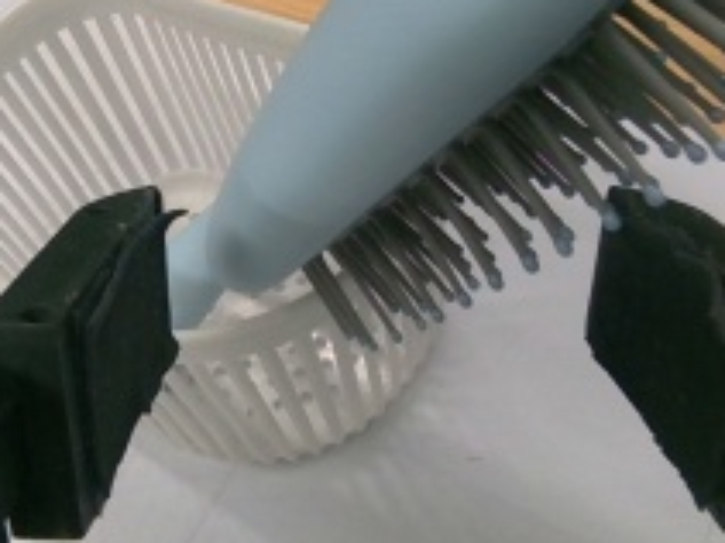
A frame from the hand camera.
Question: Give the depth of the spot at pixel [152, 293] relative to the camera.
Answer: Approximately 95 millimetres.

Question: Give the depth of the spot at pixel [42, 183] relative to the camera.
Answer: Approximately 228 millimetres.

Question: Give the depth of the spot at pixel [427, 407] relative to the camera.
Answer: Approximately 224 millimetres.

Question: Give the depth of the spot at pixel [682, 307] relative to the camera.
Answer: Approximately 86 millimetres.

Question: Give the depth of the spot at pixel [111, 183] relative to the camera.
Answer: Approximately 255 millimetres.

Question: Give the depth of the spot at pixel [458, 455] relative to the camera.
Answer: Approximately 215 millimetres.

